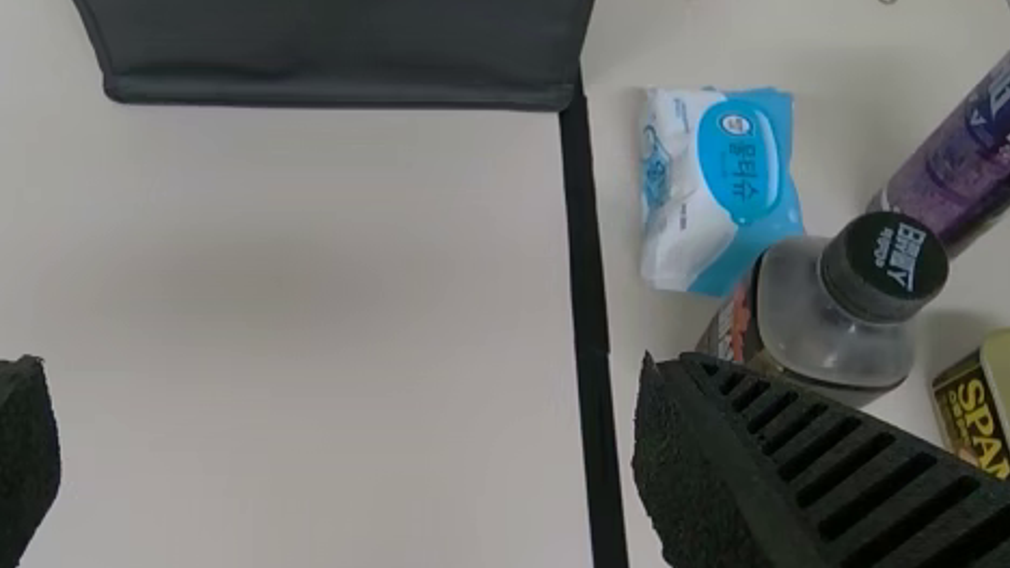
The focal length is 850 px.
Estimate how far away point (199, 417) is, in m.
0.455
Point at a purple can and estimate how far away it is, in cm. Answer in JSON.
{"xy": [1004, 132], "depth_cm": 40.6}
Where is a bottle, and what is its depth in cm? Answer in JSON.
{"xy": [821, 314], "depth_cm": 33.5}
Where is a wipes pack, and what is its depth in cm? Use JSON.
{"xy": [724, 184], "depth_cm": 45.9}
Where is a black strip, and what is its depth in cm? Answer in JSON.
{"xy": [607, 458], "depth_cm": 44.9}
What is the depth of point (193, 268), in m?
0.494
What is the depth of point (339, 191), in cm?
51.8
